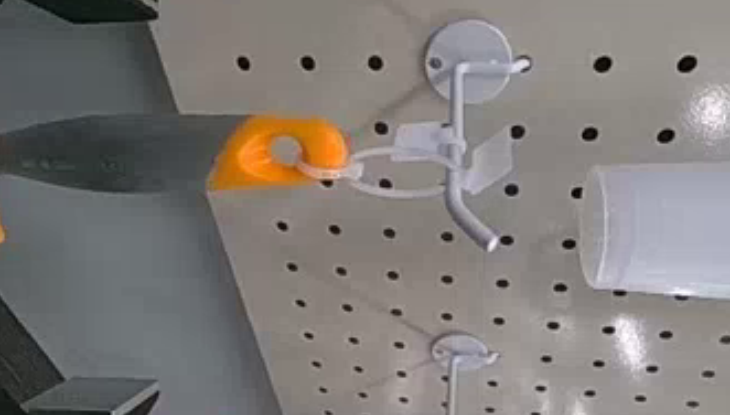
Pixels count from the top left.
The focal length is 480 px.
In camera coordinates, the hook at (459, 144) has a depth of 13.3cm.
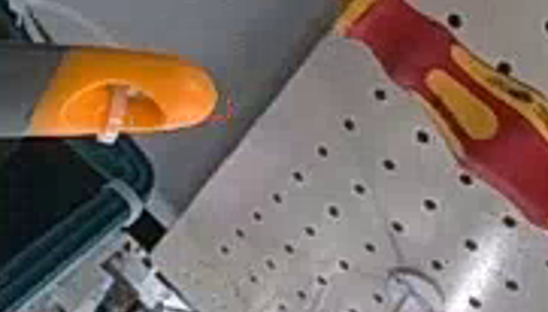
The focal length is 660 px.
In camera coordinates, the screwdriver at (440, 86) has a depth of 19.6cm.
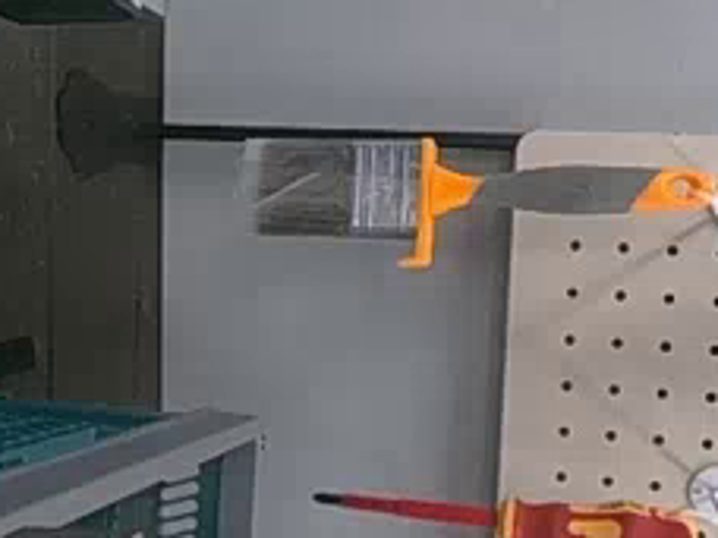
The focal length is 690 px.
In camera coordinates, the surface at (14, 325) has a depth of 41.7cm.
